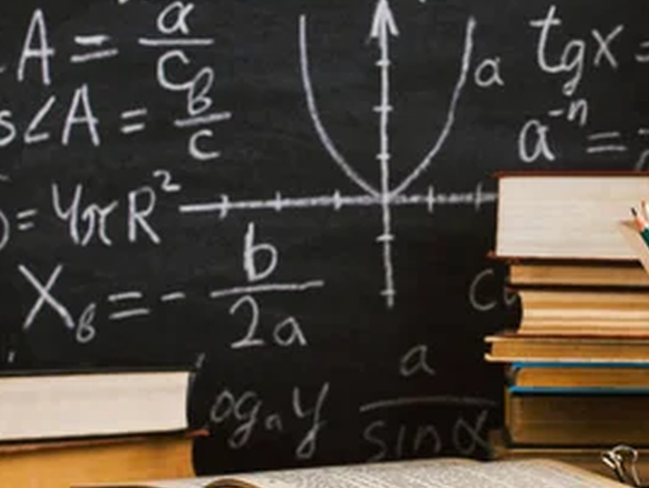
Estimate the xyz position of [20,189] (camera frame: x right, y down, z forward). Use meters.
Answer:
(-0.33, -0.06, 1.71)

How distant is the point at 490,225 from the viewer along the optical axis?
166 centimetres

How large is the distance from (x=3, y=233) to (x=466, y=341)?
51 centimetres

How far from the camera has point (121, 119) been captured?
1708 mm

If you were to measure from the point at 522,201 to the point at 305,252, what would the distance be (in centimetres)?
37

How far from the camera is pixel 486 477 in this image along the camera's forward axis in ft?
3.72

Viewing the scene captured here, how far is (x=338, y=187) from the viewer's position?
1.67 metres

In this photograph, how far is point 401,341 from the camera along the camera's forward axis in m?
1.66

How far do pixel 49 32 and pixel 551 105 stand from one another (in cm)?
55

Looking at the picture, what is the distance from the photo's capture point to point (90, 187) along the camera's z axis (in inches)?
67.1

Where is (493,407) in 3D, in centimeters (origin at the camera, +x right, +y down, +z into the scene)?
(18, 17, 165)

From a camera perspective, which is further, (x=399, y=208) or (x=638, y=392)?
(x=399, y=208)

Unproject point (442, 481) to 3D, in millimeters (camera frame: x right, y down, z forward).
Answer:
(85, 172, 1114)

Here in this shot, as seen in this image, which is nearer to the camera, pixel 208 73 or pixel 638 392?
pixel 638 392

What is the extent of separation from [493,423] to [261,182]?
36cm

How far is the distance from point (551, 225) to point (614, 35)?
376 millimetres

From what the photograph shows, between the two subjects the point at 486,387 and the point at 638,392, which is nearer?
the point at 638,392

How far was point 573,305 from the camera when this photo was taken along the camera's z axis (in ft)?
4.34

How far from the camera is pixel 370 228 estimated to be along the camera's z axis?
5.47 ft

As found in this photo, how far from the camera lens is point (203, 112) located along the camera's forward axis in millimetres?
1696

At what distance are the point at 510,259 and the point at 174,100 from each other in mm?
511
